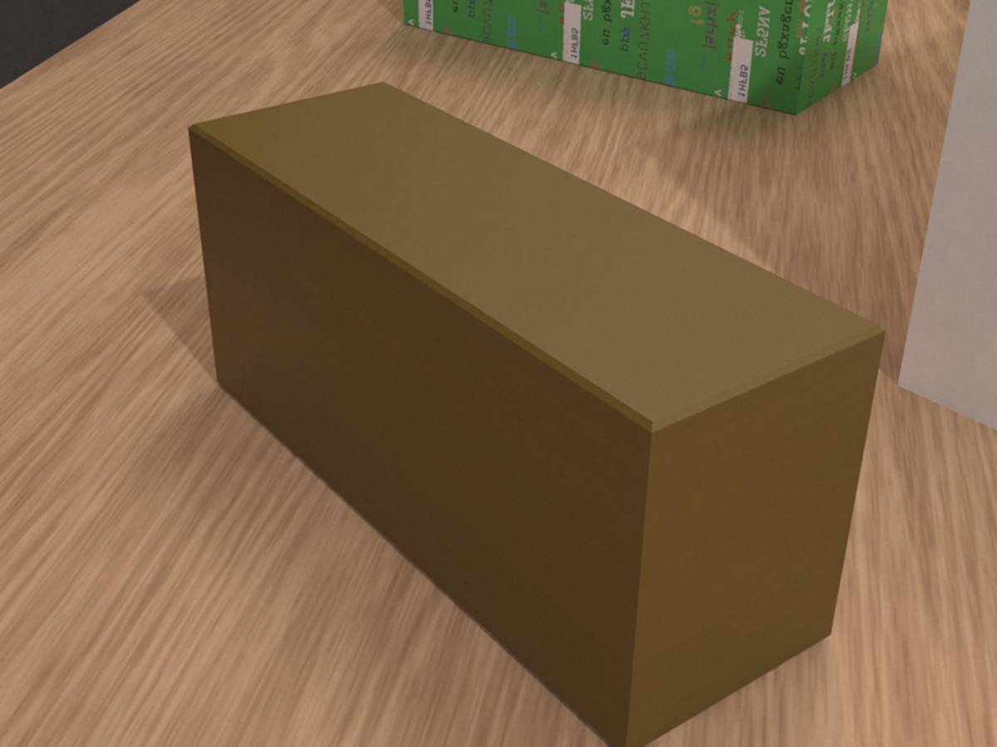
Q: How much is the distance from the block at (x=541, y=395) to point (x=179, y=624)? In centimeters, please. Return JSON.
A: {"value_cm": 8.2}
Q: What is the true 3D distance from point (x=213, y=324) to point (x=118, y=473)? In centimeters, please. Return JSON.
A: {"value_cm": 3.9}
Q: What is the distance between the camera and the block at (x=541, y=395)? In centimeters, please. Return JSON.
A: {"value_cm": 19.2}
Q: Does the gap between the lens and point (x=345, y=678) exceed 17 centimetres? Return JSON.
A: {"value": true}
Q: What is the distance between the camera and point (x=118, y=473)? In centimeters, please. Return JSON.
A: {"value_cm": 26.9}
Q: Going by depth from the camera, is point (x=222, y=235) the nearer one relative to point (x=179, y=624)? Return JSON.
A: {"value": false}
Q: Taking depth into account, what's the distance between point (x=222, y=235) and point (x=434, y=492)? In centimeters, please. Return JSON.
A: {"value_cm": 7.7}
